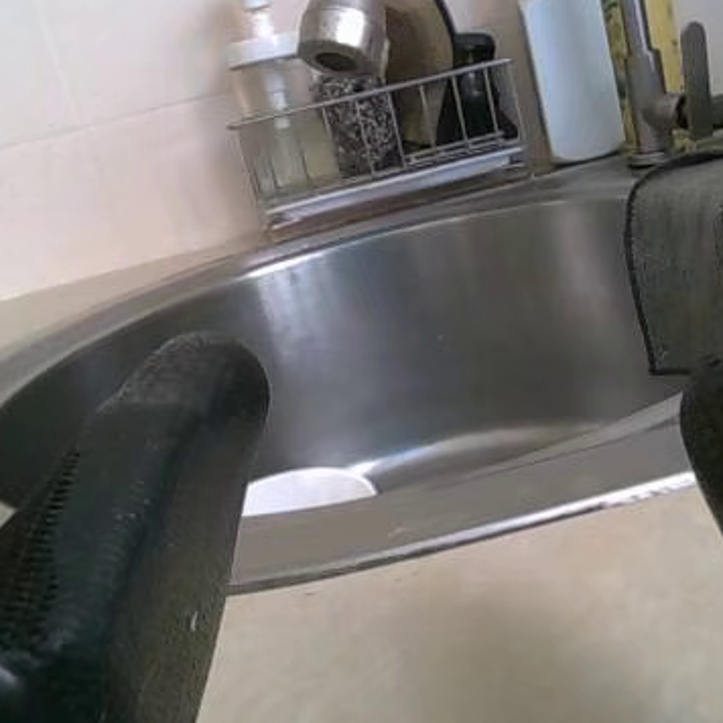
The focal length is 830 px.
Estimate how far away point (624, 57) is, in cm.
53.2
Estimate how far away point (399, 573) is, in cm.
14.3
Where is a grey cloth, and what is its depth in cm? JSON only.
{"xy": [707, 265], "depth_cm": 41.5}
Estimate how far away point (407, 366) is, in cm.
54.1
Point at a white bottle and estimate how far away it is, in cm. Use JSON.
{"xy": [563, 17], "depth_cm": 56.8}
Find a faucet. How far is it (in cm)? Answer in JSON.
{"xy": [342, 31], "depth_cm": 37.3}
